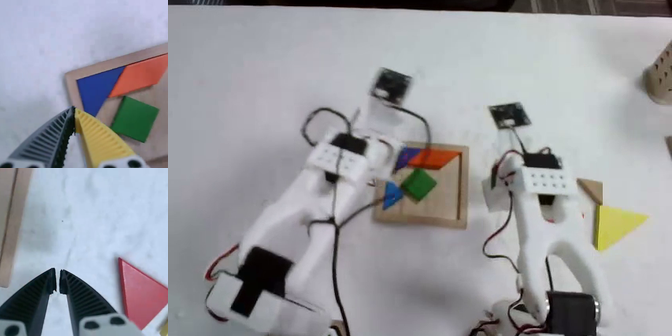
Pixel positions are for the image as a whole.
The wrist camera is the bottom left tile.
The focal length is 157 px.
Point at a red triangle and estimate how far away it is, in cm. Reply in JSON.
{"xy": [141, 295], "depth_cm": 15.0}
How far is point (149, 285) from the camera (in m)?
0.15
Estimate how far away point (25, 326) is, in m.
0.08
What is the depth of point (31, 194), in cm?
12.9
